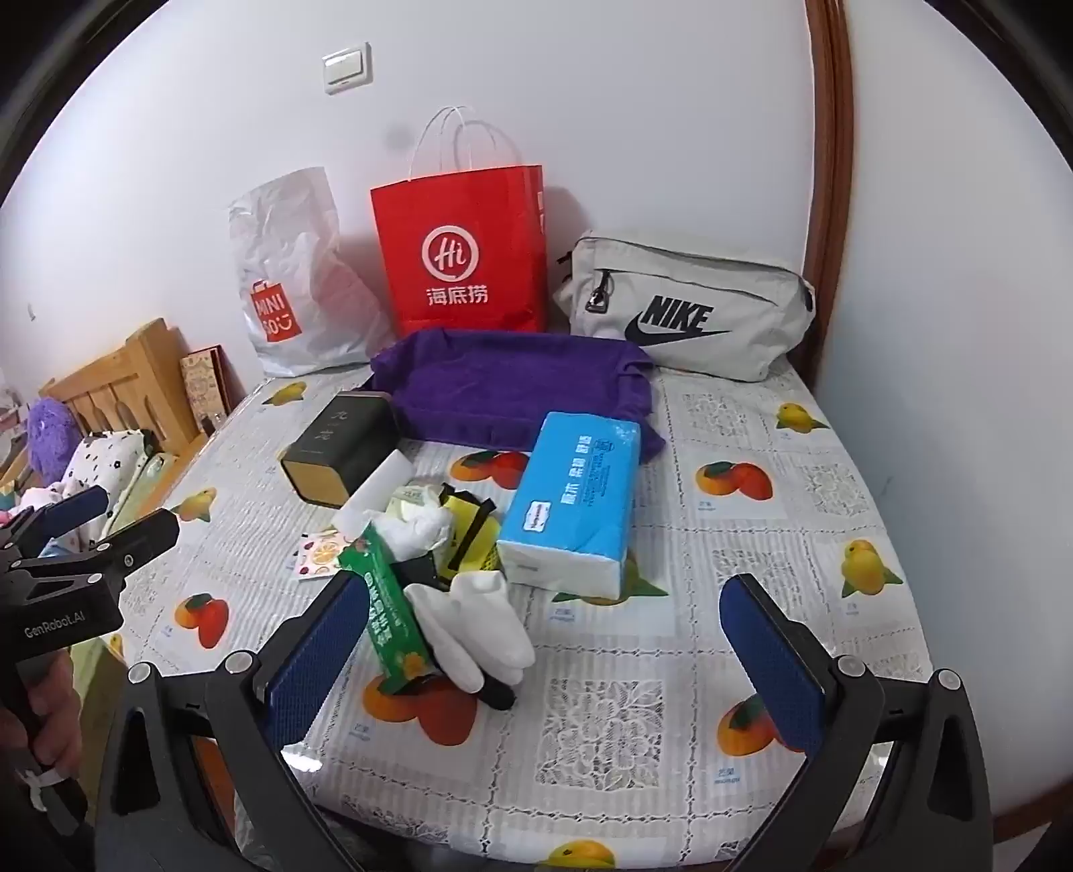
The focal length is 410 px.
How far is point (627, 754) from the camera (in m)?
0.21
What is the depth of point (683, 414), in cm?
47.2
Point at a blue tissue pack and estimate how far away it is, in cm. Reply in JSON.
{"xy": [564, 534], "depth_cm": 28.0}
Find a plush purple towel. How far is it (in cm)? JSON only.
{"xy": [486, 389], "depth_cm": 52.2}
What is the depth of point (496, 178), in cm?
44.9
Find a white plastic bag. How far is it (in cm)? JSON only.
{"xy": [310, 313], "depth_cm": 50.6}
